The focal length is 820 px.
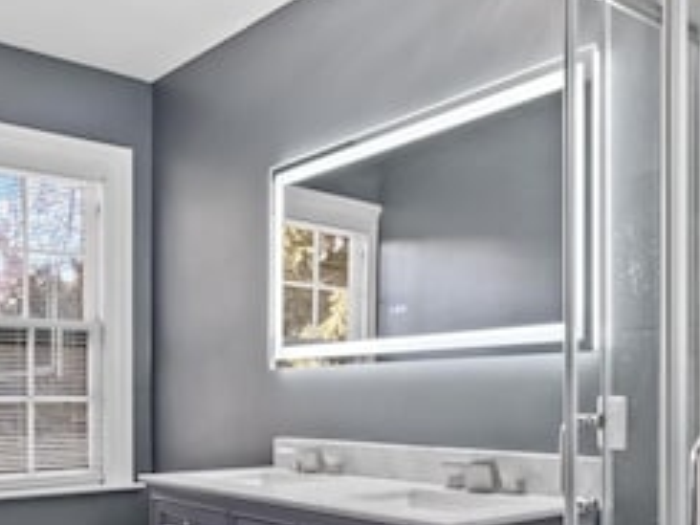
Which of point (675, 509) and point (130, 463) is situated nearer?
point (675, 509)

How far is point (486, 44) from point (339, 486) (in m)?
1.43

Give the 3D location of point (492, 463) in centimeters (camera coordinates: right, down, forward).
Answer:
(41, 58, 230)

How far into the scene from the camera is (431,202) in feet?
8.98

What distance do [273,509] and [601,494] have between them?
950mm

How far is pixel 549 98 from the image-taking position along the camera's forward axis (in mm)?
2406

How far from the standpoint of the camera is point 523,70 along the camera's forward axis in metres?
2.47

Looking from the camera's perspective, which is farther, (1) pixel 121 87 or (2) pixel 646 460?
(1) pixel 121 87

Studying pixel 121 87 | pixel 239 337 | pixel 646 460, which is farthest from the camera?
pixel 121 87

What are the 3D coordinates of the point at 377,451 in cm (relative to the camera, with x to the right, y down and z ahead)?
(9, 66, 276)

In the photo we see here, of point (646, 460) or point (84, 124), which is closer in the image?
point (646, 460)

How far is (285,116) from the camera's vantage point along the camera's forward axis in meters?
3.46

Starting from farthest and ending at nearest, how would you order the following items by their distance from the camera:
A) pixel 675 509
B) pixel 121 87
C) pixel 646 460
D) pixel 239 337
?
1. pixel 121 87
2. pixel 239 337
3. pixel 646 460
4. pixel 675 509

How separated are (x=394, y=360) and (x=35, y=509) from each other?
6.46 ft

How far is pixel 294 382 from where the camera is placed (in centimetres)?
322

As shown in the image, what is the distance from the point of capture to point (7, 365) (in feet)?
12.3

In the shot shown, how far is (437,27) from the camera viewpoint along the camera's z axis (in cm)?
282

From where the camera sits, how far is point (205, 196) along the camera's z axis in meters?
3.88

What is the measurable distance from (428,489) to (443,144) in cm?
109

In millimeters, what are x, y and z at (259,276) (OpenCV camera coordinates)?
(-384, 80, 3499)

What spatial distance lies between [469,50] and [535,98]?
35 centimetres

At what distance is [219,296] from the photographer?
373 centimetres

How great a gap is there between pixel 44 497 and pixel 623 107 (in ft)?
10.1
